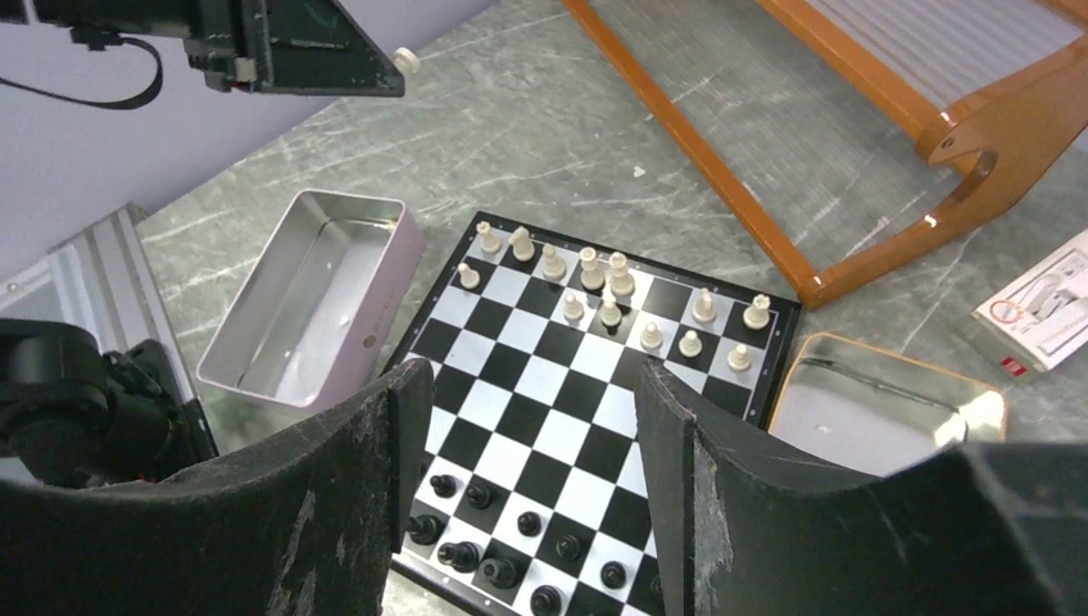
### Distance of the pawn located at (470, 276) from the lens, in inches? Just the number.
18.1

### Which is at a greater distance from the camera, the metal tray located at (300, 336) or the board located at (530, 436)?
metal tray

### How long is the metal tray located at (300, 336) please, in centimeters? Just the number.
19.6

